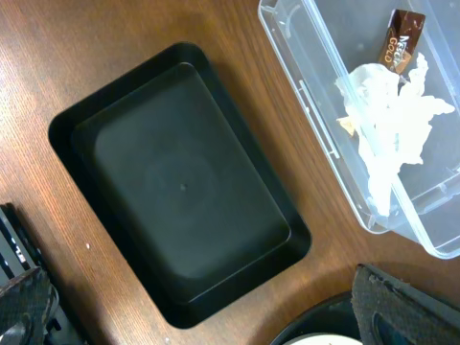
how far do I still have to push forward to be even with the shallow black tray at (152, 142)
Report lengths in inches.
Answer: Close to 10.6 inches.
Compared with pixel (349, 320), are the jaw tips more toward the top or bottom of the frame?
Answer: The jaw tips are nearer the top of the frame than pixel (349, 320).
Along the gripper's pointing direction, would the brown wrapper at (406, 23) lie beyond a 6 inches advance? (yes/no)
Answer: Yes.
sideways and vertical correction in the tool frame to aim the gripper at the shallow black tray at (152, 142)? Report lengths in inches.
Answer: You'd move 2.3 inches left and 2.2 inches down.
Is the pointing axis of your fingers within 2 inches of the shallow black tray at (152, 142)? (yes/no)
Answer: No.
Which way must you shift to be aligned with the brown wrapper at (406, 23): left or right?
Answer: Going by the photo, right.
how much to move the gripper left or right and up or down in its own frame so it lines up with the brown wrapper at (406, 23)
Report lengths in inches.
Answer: Go 9.2 inches right and 2.8 inches up.
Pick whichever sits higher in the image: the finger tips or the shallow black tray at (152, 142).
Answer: In the image, the shallow black tray at (152, 142) appears higher than the finger tips.
